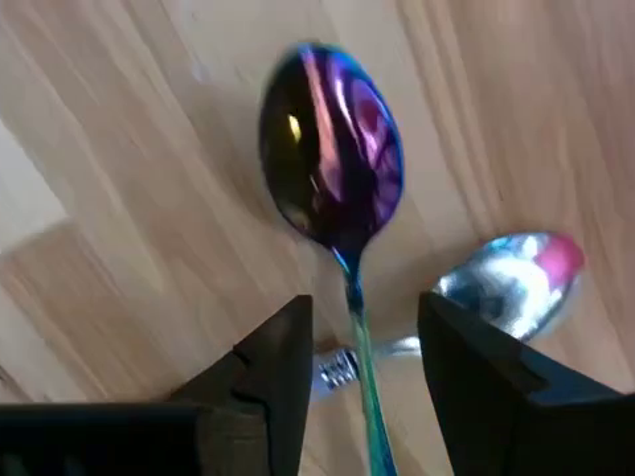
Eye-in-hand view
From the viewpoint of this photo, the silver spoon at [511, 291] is 12.1 centimeters away.
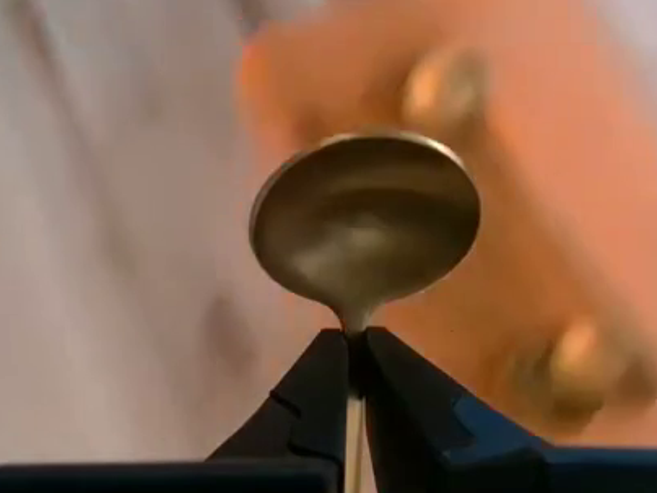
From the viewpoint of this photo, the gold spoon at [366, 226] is 10.8 centimeters away.
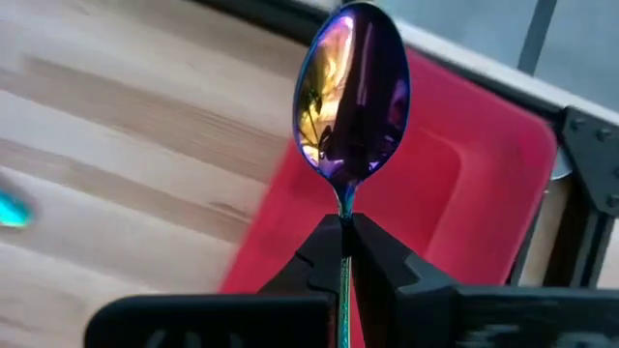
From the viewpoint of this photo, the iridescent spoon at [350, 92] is 9.6 centimeters away.
